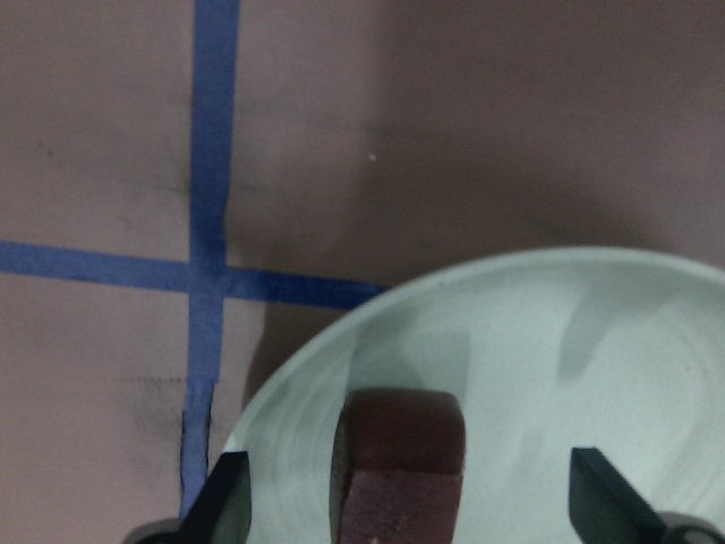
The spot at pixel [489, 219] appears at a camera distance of 14.8 cm.
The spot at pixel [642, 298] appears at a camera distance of 15.7 cm.
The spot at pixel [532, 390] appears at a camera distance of 17.5 cm.
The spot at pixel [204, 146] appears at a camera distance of 13.4 cm.
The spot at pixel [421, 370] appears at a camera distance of 16.7 cm.
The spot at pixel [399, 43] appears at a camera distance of 12.5 cm.
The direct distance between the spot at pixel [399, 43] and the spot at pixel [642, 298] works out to 10.3 cm.
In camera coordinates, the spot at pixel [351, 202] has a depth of 14.3 cm.
